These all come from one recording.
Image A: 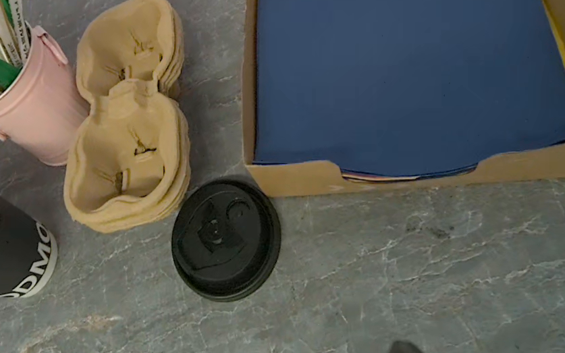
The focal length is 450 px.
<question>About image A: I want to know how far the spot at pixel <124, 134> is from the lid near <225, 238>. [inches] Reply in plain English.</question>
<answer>They're about 5.1 inches apart.</answer>
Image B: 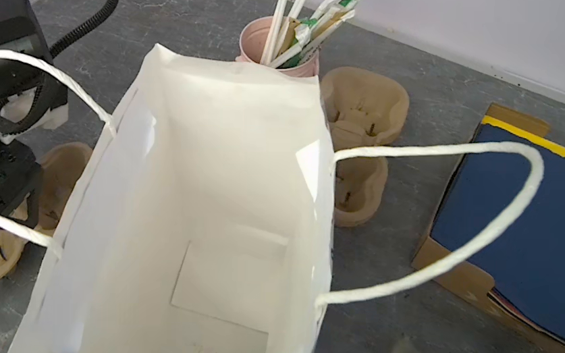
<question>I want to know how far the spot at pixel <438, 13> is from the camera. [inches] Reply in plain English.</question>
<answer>Approximately 27.9 inches.</answer>
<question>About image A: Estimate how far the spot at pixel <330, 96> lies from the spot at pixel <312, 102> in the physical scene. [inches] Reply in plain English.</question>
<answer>roughly 0.5 inches</answer>
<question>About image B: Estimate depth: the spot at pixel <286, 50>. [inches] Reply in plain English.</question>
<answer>About 18.5 inches.</answer>
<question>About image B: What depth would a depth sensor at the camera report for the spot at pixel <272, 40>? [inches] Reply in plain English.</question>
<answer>Its depth is about 22.1 inches.</answer>
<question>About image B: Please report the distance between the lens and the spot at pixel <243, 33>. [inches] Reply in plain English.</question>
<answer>Estimated at 21.6 inches.</answer>
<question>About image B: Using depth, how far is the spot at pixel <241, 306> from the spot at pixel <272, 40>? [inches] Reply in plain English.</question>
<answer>Just about 11.5 inches.</answer>
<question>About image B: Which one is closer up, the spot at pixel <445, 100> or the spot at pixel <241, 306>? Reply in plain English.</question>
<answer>The spot at pixel <241, 306> is nearer the lens.</answer>
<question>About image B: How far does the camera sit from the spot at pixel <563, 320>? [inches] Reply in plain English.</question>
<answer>Approximately 18.6 inches.</answer>
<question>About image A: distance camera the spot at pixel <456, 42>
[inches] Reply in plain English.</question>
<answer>I'd estimate 13.6 inches.</answer>
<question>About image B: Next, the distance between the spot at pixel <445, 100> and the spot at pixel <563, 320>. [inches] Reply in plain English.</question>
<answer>Roughly 11.2 inches.</answer>
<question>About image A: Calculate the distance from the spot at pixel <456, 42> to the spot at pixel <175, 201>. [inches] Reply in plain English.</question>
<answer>About 9.0 inches apart.</answer>
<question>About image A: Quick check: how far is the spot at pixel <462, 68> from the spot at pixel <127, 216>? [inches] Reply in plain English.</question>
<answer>~10.0 inches</answer>
